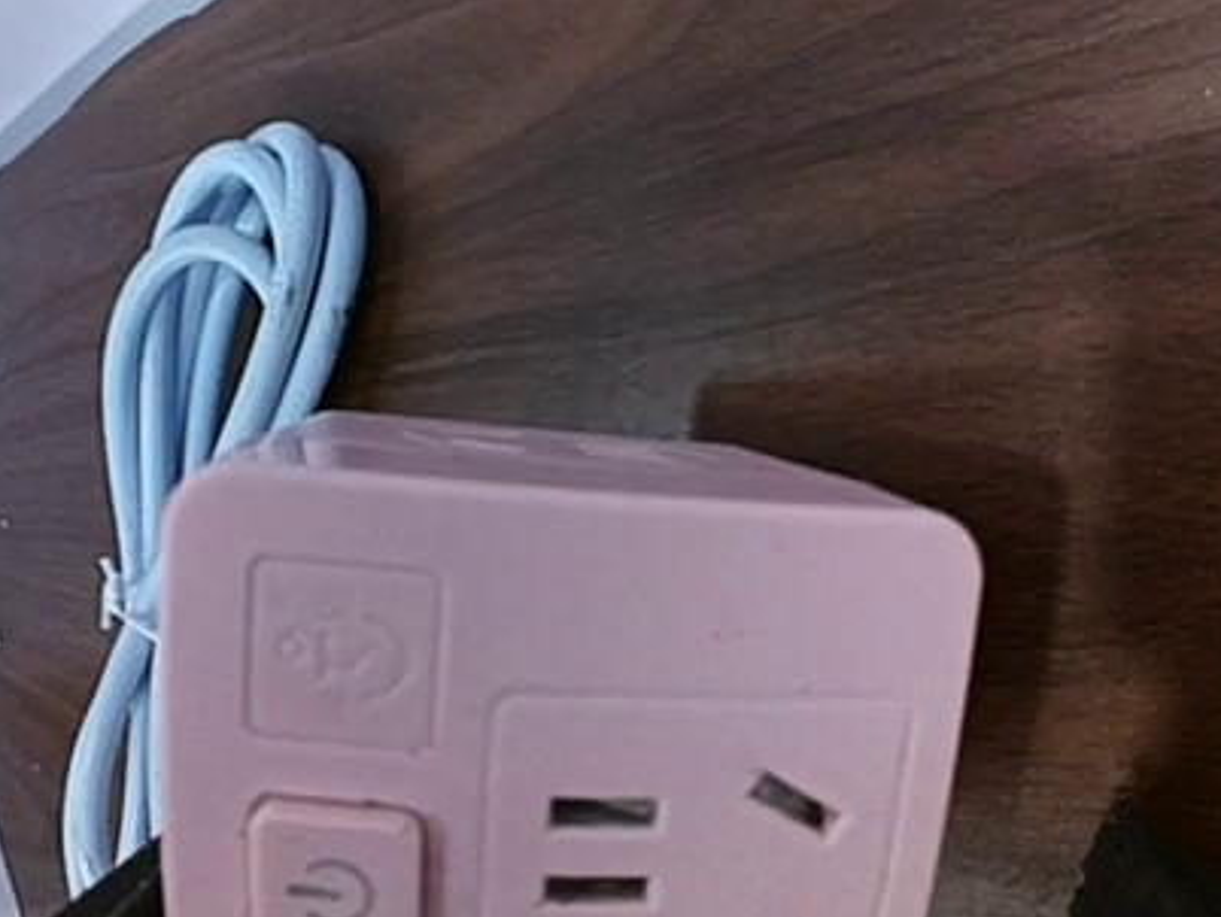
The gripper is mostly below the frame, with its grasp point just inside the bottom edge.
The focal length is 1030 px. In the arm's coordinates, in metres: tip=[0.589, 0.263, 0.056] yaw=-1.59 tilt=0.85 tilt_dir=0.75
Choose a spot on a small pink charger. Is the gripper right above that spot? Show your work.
Small pink charger: at (566, 730)
Where the gripper would land: (654, 903)
Gap right in the picture ≈ 0.017 m, after correcting for the viewing angle (in raw pixels, the point is left of the landing spot)
Gap up in the picture ≈ 0.026 m
Picture right, in the arm's axes = (cos(yaw), sin(yaw)) = (cos(-1.59), sin(-1.59)) = (-0.019, -1.000)
Picture up, in the arm's axes = (-sin(yaw), cos(yaw)) = (1.000, -0.019)
Move = gap right * picture right + gap up * picture up = 0.017 * (-0.019, -1.000) + 0.026 * (1.000, -0.019) = (0.026, -0.017) m
Target = tip + move = (0.589, 0.263) + (0.026, -0.017) = (0.615, 0.246) m
Distance to move = sqrt(0.026^2 + (-0.017)^2) = 0.031 m
Lined up (within 0.02 m)? 0.031 >= 0.02, so no
